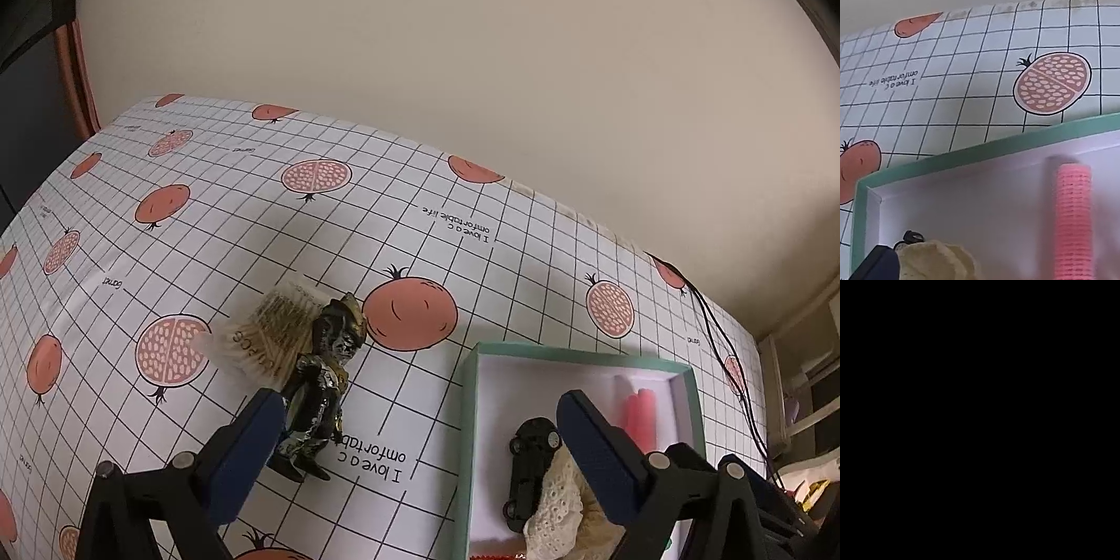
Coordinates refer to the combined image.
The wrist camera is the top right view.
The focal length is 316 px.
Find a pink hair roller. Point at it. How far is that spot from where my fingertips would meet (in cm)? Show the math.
Where the fingertips would meet: pixel (1029, 243), depth ~ 12.9 cm
Pink hair roller: pixel (1074, 246), depth ~ 16.3 cm
Ahead = object depth - fingertip depth = 16.3 - 12.9 = 3.4 cm
Right of the fingertips ~ 2.5 cm
Down from the fingertips ~ 1.2 cm
Straight-line distance = sqrt(ahead**2 + right**2 + down**2) = sqrt(3.4**2 + 2.5**2 + 1.2**2) = 4.4 cm
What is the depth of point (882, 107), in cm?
29.3
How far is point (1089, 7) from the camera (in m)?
0.295
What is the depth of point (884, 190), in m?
0.226
